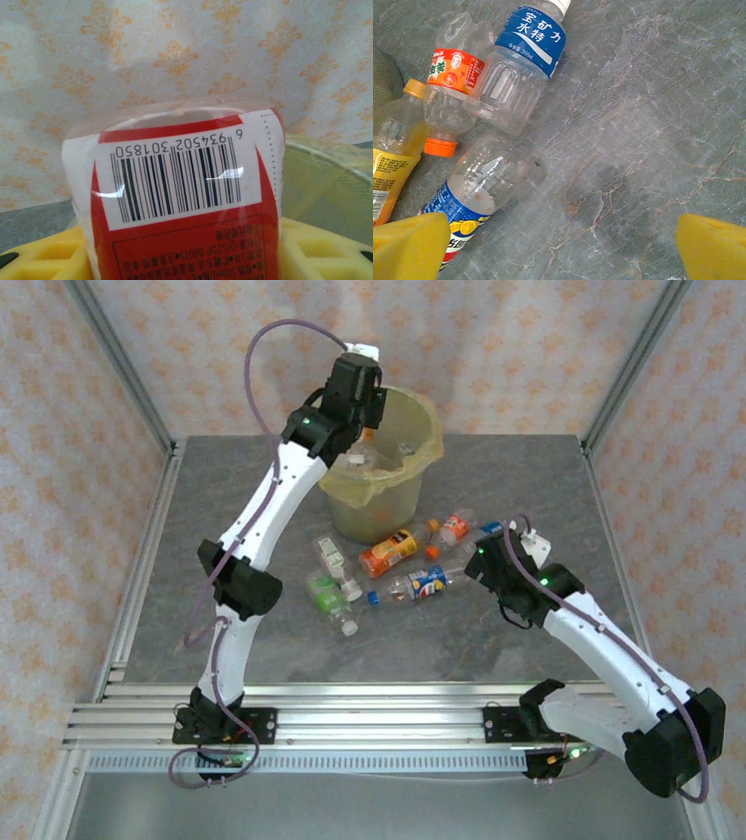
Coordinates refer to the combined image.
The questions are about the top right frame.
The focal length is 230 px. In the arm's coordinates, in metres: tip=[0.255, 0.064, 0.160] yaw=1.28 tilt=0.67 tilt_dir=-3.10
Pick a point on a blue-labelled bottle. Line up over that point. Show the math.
Blue-labelled bottle: at (519, 64)
Where the gripper would land: (598, 196)
Error right in the picture ~ -0.066 m
Error up in the picture ~ 0.125 m
Picture right, in the arm's axes = (cos(yaw), sin(yaw)) = (cos(1.28), sin(1.28)) = (0.287, 0.958)
Picture up, in the arm's axes = (-sin(yaw), cos(yaw)) = (-0.958, 0.287)
Move = error right * picture right + error up * picture up = -0.066 * (0.287, 0.958) + 0.125 * (-0.958, 0.287) = (-0.139, -0.027) m
Goal = tip + move = (0.255, 0.064) + (-0.139, -0.027) = (0.116, 0.037) m
Length of the move = sqrt((-0.139)**2 + (-0.027)**2) = 0.142 m
Lined up before moving (within 0.02 m)? 0.142 >= 0.02, so no
